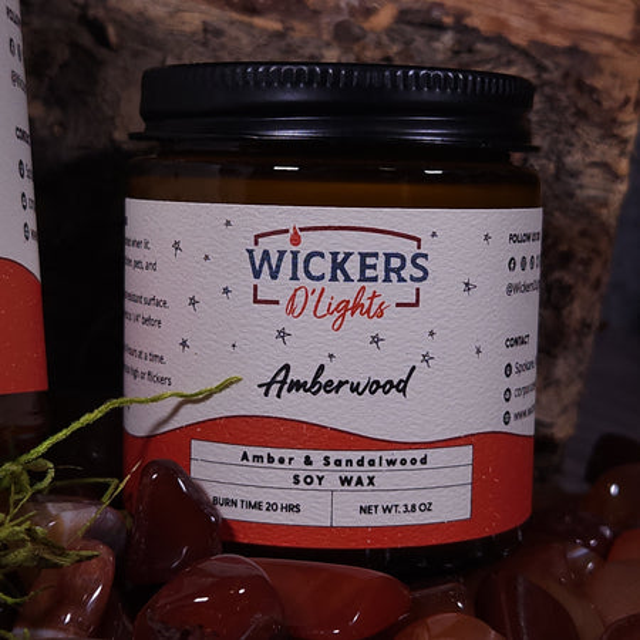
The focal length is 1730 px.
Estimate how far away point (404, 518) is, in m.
0.261
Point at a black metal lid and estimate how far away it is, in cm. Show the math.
Position in the image: (337, 103)
Edges: (141, 100), (528, 108)
Size in pixels = sqrt((528 - 141)^2 + (108 - 100)^2) = 387 px
True size ≈ 5.6 cm
Depth = focal length * true size / size in pixels = 1730 * 5.6 / 387 = 25.0 cm
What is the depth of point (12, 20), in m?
0.269
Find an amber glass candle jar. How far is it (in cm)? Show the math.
Position in the image: (337, 306)
Edges: (290, 67), (393, 571)
Size in pixels = sqrt((393 - 290)^2 + (571 - 67)^2) = 514 px
True size ≈ 7.7 cm
Depth = focal length * true size / size in pixels = 1730 * 7.7 / 514 = 25.9 cm
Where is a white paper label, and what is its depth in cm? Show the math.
Position in the image: (336, 315)
Edges: (125, 303), (535, 329)
Size in pixels = sqrt((535 - 125)^2 + (329 - 303)^2) = 411 px
True size ≈ 6.1 cm
Depth = focal length * true size / size in pixels = 1730 * 6.1 / 411 = 25.7 cm
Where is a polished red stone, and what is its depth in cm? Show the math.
Position in the image: (169, 525)
Edges: (160, 582), (179, 467)
Size in pixels = sqrt((179 - 160)^2 + (582 - 467)^2) = 117 px
True size ≈ 1.7 cm
Depth = focal length * true size / size in pixels = 1730 * 1.7 / 117 = 25.1 cm
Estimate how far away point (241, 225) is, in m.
0.254
